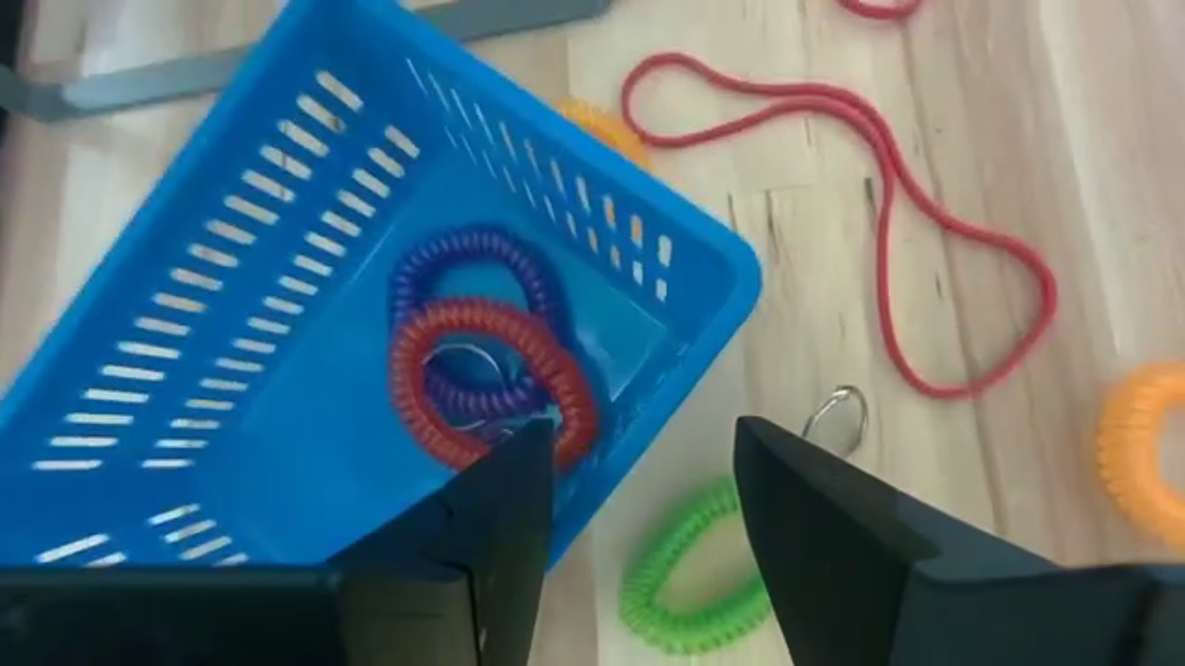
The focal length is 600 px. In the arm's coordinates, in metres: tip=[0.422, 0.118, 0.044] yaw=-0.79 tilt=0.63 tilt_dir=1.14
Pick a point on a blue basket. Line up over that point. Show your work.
Blue basket: at (224, 315)
Where the gripper would land: (684, 455)
Gap right in the image ~ -0.115 m
Gap up in the image ~ 0.036 m
Image right, in the arm's axes = (cos(yaw), sin(yaw)) = (cos(-0.79), sin(-0.79)) = (0.704, -0.710)
Image up, in the arm's axes = (-sin(yaw), cos(yaw)) = (0.710, 0.704)
Move = gap right * image right + gap up * image up = -0.115 * (0.704, -0.710) + 0.036 * (0.710, 0.704) = (-0.055, 0.107) m
Goal = tip + move = (0.422, 0.118) + (-0.055, 0.107) = (0.367, 0.225) m
Distance to move = sqrt((-0.055)**2 + 0.107**2) = 0.120 m
Lined up before the move (within 0.02 m)? 0.120 >= 0.02, so no
